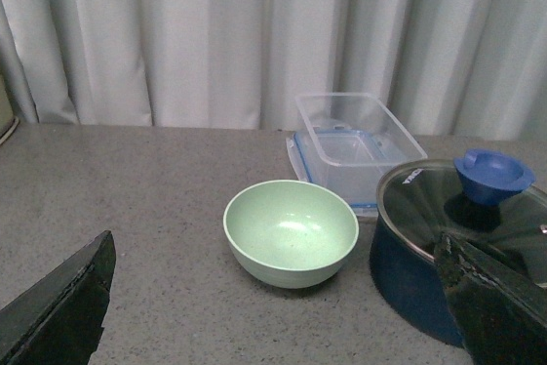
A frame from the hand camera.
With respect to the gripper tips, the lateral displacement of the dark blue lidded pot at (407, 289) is 14.5cm to the right.
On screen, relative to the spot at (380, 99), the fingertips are lower.
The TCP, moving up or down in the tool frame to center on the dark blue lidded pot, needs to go 21.0cm down.
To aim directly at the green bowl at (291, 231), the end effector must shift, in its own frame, down.
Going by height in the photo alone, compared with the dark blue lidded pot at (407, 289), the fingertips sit higher.
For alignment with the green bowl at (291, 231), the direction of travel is right.
